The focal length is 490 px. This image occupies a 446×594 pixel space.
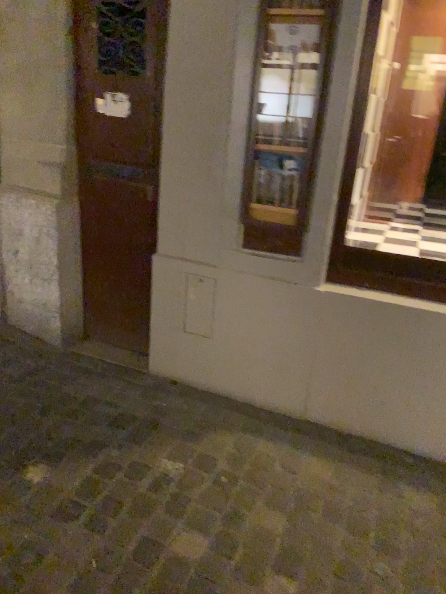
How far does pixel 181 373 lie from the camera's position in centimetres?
239

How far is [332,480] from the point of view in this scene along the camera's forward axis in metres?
1.88

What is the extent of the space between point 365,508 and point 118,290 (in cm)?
156

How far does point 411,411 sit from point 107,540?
4.16 feet

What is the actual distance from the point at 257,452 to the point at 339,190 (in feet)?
3.59

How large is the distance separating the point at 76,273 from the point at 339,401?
150 cm

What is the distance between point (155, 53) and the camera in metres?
2.14

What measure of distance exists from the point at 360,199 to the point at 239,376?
1.13 metres

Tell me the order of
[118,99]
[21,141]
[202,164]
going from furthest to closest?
[21,141]
[118,99]
[202,164]

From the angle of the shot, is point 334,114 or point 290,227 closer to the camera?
point 334,114

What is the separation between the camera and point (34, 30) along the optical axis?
7.55ft

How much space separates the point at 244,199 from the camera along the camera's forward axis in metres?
2.04

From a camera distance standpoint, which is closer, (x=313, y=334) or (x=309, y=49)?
(x=309, y=49)

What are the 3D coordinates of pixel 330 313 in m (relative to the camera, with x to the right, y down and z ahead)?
(0.44, 0.09, 2.03)

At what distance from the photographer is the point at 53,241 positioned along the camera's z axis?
250cm

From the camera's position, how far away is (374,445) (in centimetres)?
211

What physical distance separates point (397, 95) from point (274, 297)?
3.02 ft

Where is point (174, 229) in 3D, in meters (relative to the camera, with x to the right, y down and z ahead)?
(-0.21, -0.27, 2.21)

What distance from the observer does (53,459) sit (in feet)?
6.08

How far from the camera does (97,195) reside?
249cm

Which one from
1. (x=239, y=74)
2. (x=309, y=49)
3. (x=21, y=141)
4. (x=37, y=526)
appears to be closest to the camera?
(x=37, y=526)

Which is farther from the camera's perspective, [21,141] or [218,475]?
[21,141]

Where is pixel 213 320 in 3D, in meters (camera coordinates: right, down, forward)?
(-0.04, 0.14, 2.24)
